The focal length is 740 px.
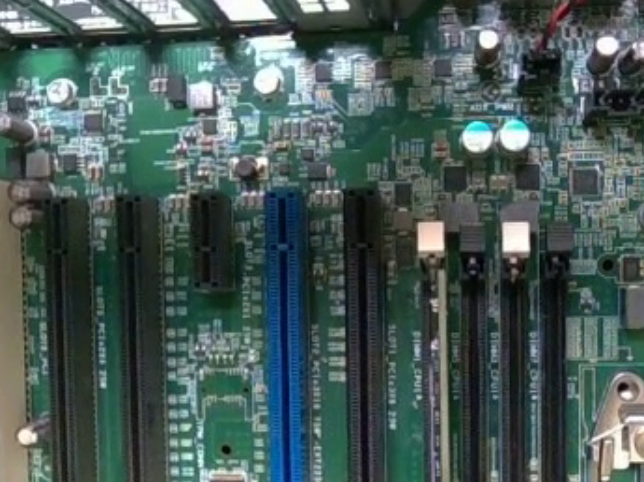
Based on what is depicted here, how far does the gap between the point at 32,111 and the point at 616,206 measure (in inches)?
6.37

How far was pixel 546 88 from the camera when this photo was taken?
0.190 m

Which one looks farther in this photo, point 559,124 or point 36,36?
point 36,36

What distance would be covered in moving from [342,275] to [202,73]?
0.067 meters

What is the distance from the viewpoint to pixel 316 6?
184mm

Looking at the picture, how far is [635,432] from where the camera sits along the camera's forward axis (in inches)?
6.96

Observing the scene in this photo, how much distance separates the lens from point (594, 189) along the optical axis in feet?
0.609

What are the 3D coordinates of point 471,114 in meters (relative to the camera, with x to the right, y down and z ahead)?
(0.039, -0.033, 0.193)

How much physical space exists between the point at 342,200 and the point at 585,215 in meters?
0.064

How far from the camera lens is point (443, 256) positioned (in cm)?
17.7

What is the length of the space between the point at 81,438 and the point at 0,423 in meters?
0.021

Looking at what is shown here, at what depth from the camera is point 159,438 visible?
204 mm

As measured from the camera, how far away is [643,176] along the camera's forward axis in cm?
18.4

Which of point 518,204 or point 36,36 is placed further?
point 36,36

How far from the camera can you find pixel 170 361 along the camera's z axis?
0.205 metres

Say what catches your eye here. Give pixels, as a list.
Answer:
- ram [441,402]

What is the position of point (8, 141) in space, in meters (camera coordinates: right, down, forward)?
(-0.087, -0.028, 0.217)

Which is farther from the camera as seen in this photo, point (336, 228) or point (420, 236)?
point (336, 228)
